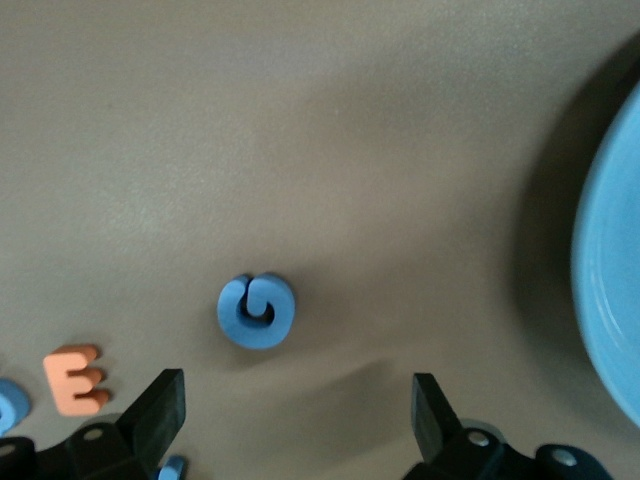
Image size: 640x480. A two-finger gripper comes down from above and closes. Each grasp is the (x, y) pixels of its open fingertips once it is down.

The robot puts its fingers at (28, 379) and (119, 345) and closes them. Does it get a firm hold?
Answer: Yes

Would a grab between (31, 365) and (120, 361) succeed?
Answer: Yes

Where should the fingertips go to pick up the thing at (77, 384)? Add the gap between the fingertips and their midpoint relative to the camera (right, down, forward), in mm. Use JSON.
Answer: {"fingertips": [[36, 380], [124, 372]], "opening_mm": 43, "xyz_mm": [-114, 62, 180]}

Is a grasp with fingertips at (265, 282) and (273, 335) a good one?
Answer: No

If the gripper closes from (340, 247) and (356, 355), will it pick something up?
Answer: No

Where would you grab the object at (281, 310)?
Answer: [[198, 280], [313, 336]]

